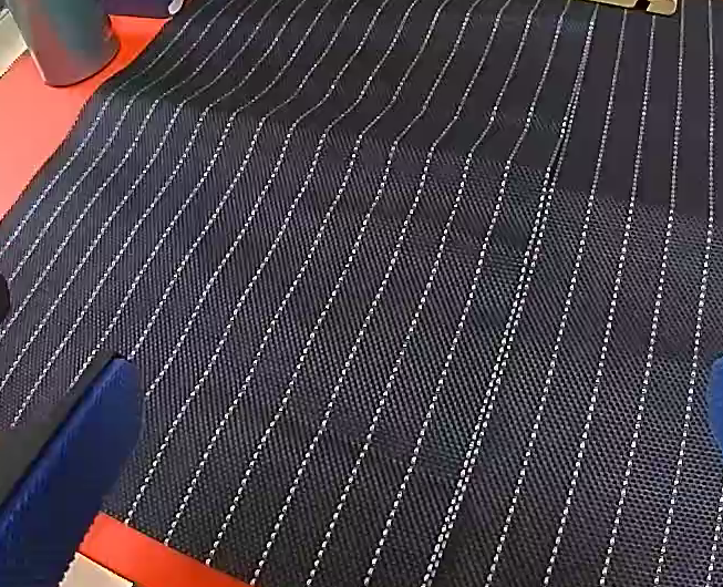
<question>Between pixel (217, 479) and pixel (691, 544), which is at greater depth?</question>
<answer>Pixel (217, 479).</answer>
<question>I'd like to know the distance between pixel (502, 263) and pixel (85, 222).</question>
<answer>22.8 centimeters.</answer>
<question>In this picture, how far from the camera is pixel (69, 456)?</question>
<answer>9.0 centimeters.</answer>
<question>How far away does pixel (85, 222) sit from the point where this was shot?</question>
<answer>36.2 centimeters.</answer>
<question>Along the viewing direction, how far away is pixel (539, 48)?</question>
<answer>39.1 centimeters.</answer>
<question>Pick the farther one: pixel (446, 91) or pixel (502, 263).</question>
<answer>Pixel (446, 91).</answer>
